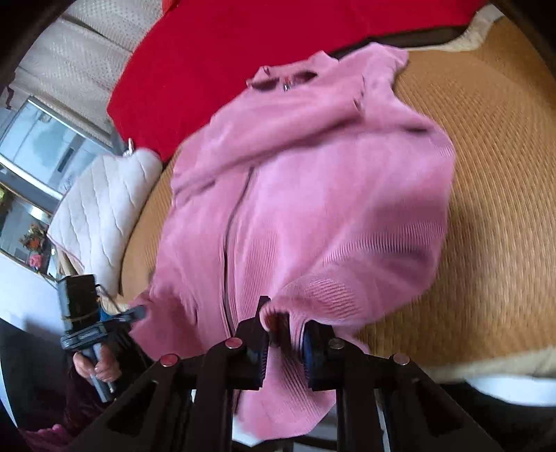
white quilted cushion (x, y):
[101, 205]
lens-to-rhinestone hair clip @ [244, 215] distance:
No rhinestone hair clip visible
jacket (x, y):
[313, 195]
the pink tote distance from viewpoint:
Can't see any pink tote
